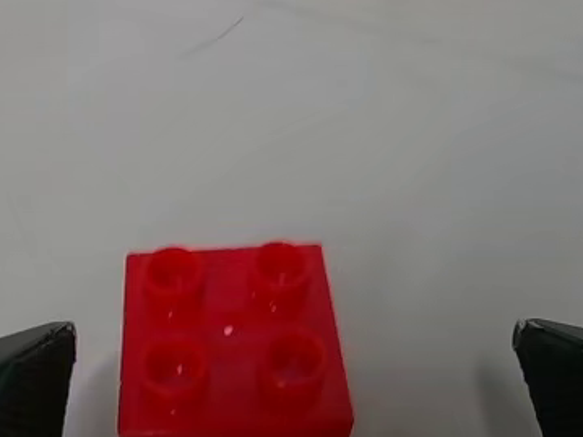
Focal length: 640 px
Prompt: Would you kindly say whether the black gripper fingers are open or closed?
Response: Open, spread apart

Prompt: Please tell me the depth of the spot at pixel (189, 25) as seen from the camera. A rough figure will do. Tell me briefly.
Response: Estimated at 20 centimetres.

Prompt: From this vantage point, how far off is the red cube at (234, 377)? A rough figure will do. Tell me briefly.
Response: I'd estimate 8 centimetres.

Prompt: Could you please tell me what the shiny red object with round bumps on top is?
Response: A plastic toy building brick

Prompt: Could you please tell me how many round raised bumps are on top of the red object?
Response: There are four round raised bumps on top of it.

